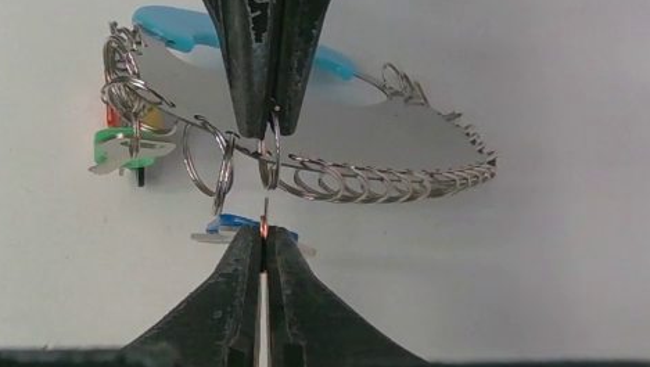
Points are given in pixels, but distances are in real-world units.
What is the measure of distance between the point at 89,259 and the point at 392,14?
19.4cm

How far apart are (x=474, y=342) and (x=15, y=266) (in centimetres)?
21.0

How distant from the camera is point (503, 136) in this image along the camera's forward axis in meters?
0.323

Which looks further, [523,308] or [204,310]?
[523,308]

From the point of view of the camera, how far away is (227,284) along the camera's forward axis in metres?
0.102

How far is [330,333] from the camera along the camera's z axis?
0.275ft

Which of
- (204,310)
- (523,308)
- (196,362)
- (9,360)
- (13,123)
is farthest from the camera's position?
(523,308)

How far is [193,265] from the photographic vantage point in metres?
0.253

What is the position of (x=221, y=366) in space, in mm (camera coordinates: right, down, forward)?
(-12, 21, 68)

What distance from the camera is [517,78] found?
0.334m

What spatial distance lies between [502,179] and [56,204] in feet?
0.714

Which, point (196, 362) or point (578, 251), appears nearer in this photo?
point (196, 362)

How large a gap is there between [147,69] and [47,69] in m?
0.091

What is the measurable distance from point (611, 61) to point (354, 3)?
6.38 inches

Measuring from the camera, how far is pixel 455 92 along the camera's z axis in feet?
1.043

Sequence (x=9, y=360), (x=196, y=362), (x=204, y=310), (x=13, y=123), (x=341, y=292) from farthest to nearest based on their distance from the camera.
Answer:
(x=341, y=292), (x=13, y=123), (x=204, y=310), (x=196, y=362), (x=9, y=360)

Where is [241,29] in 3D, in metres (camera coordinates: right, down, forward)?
(-0.018, -0.034, 0.128)

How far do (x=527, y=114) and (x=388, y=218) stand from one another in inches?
4.11

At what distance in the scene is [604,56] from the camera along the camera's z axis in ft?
1.178

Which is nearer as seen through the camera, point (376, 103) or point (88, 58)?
point (88, 58)

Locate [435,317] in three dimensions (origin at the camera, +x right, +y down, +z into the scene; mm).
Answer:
(52, 63, 289)

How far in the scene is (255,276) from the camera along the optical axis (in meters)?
0.110

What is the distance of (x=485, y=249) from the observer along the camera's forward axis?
306mm
